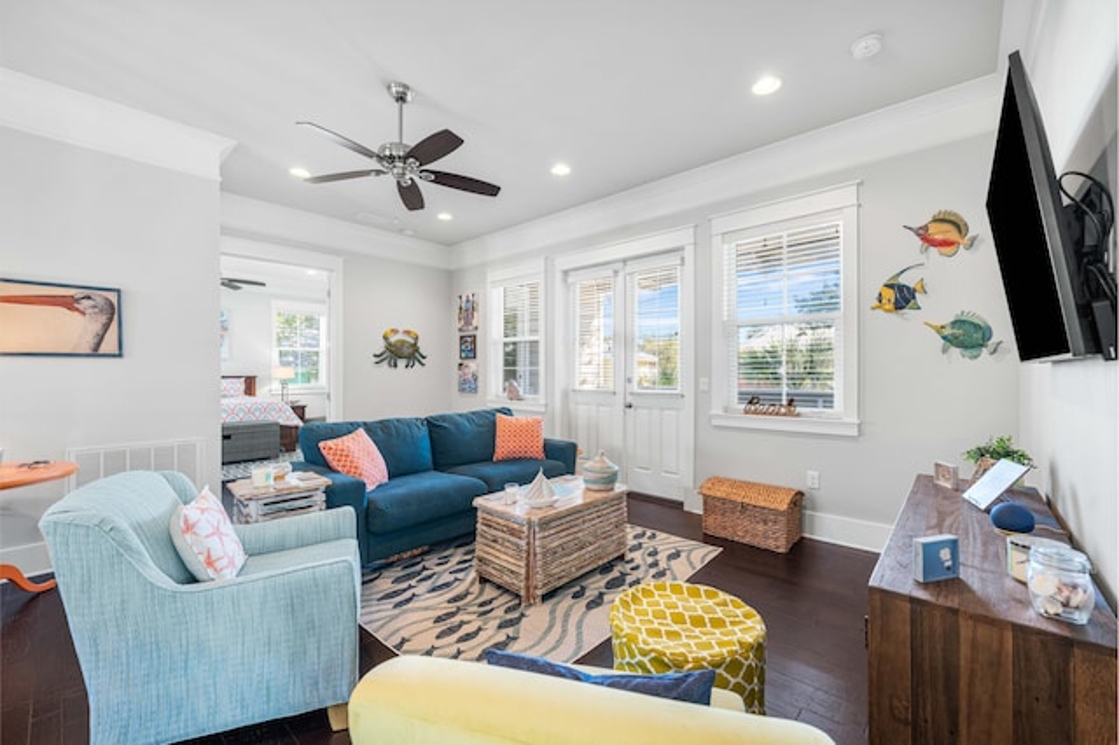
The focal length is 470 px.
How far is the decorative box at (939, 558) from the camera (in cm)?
118.9
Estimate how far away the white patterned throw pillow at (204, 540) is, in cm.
165.8
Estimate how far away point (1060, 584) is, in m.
1.010
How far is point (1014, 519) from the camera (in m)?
1.501
